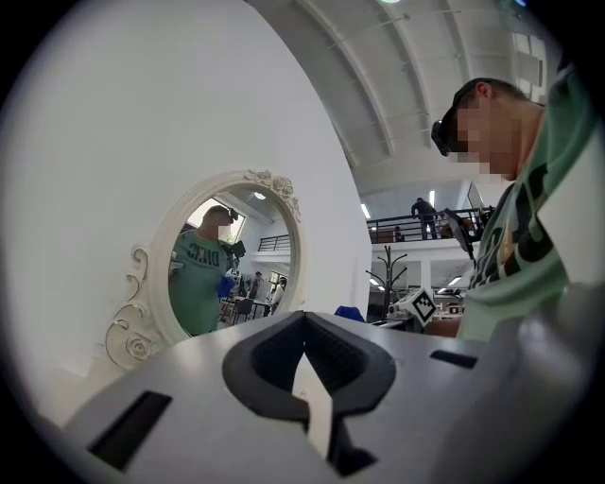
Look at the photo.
1. Work out how far point (x=365, y=129) is from the camera's viewpoint. (Unit: feet) Round it.
13 ft.
2. Find the distance between point (x=249, y=275) and point (x=365, y=303). (Unit: feet) Round it.
5 ft.
3. If you stretched a string from point (x=391, y=136) straight to point (x=347, y=198), how long would it be (feet)? Round it.
16 ft.
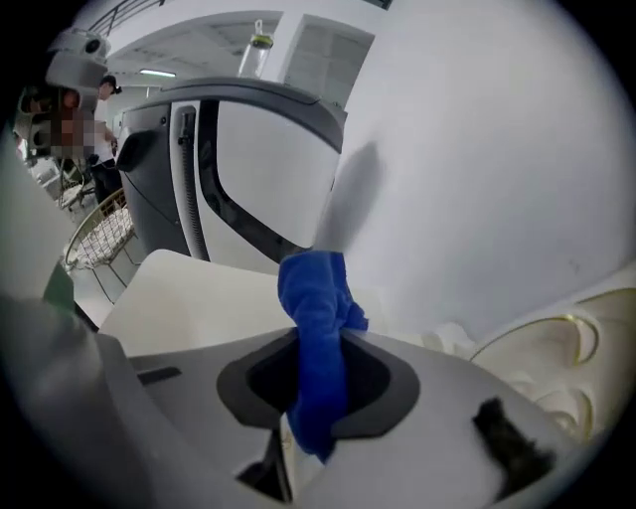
4. Work out how far point (x=215, y=209) is from the camera's viewpoint. (Unit: feet) Round it.
1 ft.
5. Find the distance between point (x=215, y=209) and point (x=318, y=309). (Unit: feet) Round it.
1 ft.
6. If you stretched a string from point (x=356, y=362) straight to point (x=367, y=278), how long would it be (feet)? Round it.
1 ft.
